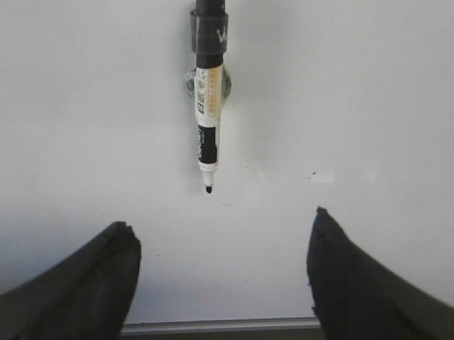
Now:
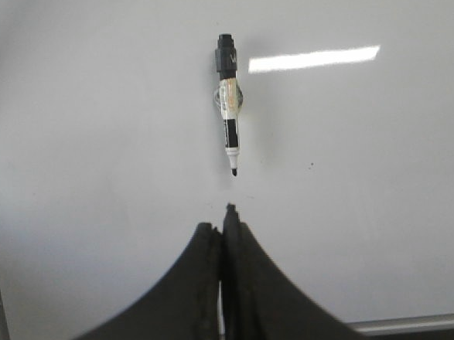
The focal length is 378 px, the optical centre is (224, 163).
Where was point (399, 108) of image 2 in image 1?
[449, 115]
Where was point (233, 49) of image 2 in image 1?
[224, 18]
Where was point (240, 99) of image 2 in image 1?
[226, 90]
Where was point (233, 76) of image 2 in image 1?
[219, 64]
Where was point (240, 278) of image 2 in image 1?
on the gripper
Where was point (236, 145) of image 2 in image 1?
[213, 160]
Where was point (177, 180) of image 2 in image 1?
[130, 181]
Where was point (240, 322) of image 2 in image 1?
on the gripper
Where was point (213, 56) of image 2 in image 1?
[188, 17]
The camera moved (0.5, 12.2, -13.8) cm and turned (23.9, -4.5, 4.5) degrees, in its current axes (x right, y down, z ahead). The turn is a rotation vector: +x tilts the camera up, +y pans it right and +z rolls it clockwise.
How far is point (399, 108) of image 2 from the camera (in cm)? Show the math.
In image 1: (449, 115)
Lens distortion: small
Corrected for the turn = (449, 115) rotated by (-23.9, 4.5, -4.5) degrees = (500, 257)
Shift in y = 257 - 108 = 149 px
Pixels from centre = 257 - 163 = 94 px
Depth = (focal length · move down - pixels from centre · move ahead) / shift = (378 · 12.2 - 94 · (-13.8)) / 149 = (4611.6 - (-1297.2)) / 149 = 5908.8 / 149 = 39.7 cm
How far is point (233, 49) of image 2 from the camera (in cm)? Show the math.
In image 1: (224, 18)
Lens distortion: small
Corrected for the turn = (224, 18) rotated by (-23.9, 4.5, -4.5) degrees = (249, 181)
Shift in y = 181 - 49 = 132 px
Pixels from centre = 181 - 163 = 18 px
Depth = (focal length · move down - pixels from centre · move ahead) / shift = (378 · 12.2 - 18 · (-13.8)) / 132 = (4611.6 - (-248.4)) / 132 = 4860 / 132 = 36.8 cm
